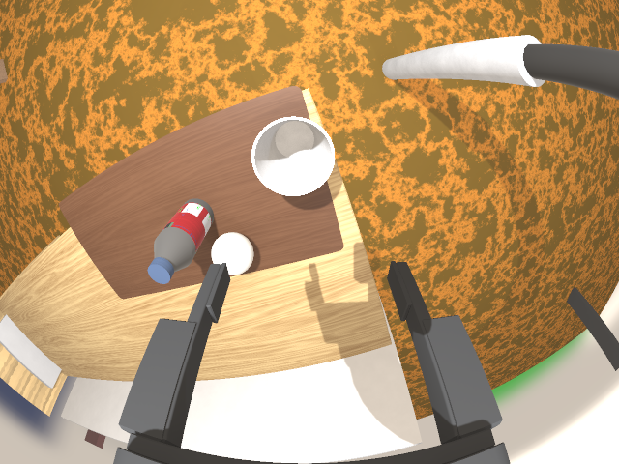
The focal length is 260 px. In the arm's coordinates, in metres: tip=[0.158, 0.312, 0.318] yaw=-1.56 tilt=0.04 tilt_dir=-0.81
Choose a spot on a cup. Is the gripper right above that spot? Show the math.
Cup: at (293, 156)
Going straight down, the gripper lands at: (302, 145)
Offset right in the picture ≈ -0.012 m
Offset up in the picture ≈ -0.015 m
Picture right, in the arm's axes = (cos(yaw), sin(yaw)) = (cos(-1.56), sin(-1.56)) = (0.011, -1.000)
Picture up, in the arm's axes = (-sin(yaw), cos(yaw)) = (1.000, 0.011)
Move = offset right * picture right + offset up * picture up = -0.012 * (0.011, -1.000) + (-0.015) * (1.000, 0.011) = (-0.015, 0.012) m
Target = tip + move = (0.158, 0.312) + (-0.015, 0.012) = (0.143, 0.324) m
Distance to move = sqrt((-0.015)^2 + 0.012^2) = 0.019 m
Lined up (within 0.02 m)? 0.019 < 0.02, so yes
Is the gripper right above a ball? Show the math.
Ball: at (233, 252)
Going straight down, the gripper lands at: (302, 145)
Offset right in the picture ≈ -0.101 m
Offset up in the picture ≈ -0.134 m
Picture right, in the arm's axes = (cos(yaw), sin(yaw)) = (cos(-1.56), sin(-1.56)) = (0.011, -1.000)
Picture up, in the arm's axes = (-sin(yaw), cos(yaw)) = (1.000, 0.011)
Move = offset right * picture right + offset up * picture up = -0.101 * (0.011, -1.000) + (-0.134) * (1.000, 0.011) = (-0.135, 0.100) m
Target = tip + move = (0.158, 0.312) + (-0.135, 0.100) = (0.023, 0.412) m
Distance to move = sqrt((-0.135)^2 + 0.100^2) = 0.168 m
Lined up (within 0.02 m)? 0.168 >= 0.02, so no
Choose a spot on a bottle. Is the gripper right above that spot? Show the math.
Bottle: at (180, 240)
Going straight down, the gripper lands at: (302, 145)
Offset right in the picture ≈ -0.151 m
Offset up in the picture ≈ -0.081 m
Picture right, in the arm's axes = (cos(yaw), sin(yaw)) = (cos(-1.56), sin(-1.56)) = (0.011, -1.000)
Picture up, in the arm's axes = (-sin(yaw), cos(yaw)) = (1.000, 0.011)
Move = offset right * picture right + offset up * picture up = -0.151 * (0.011, -1.000) + (-0.081) * (1.000, 0.011) = (-0.083, 0.150) m
Target = tip + move = (0.158, 0.312) + (-0.083, 0.150) = (0.075, 0.462) m
Distance to move = sqrt((-0.083)^2 + 0.150^2) = 0.171 m
Lined up (within 0.02 m)? 0.171 >= 0.02, so no
